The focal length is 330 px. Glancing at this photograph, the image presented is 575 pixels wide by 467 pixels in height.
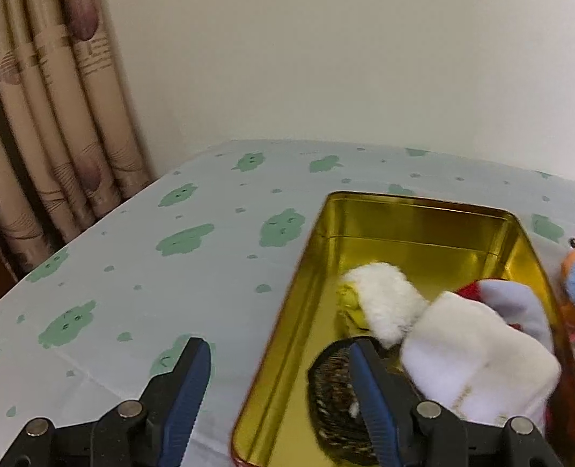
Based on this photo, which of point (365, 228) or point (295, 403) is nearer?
point (295, 403)

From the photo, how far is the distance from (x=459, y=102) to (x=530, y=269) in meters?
0.301

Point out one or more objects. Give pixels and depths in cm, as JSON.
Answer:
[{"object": "white sock", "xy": [472, 358], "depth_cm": 12.7}, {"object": "curtain", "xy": [32, 101], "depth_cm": 48.5}]

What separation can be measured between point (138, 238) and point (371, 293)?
282 mm

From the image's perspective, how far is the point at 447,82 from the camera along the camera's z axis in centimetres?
39.8

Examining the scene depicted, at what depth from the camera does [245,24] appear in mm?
473

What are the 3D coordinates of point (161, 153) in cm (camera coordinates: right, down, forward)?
(-29.7, -19.4, 73.1)

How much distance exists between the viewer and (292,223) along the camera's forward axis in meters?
0.351

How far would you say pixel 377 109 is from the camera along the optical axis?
0.471 m

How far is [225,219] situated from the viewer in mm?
373

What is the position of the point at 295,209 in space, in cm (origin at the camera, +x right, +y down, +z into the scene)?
(0.9, -2.7, 37.4)

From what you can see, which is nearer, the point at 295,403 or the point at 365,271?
the point at 295,403

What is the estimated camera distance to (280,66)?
0.496 metres

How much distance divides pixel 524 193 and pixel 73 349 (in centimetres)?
53.5

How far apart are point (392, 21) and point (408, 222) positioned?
0.311m

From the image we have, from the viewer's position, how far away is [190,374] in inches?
3.49

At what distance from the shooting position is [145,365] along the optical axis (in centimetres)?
20.8

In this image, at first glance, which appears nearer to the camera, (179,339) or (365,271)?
(365,271)
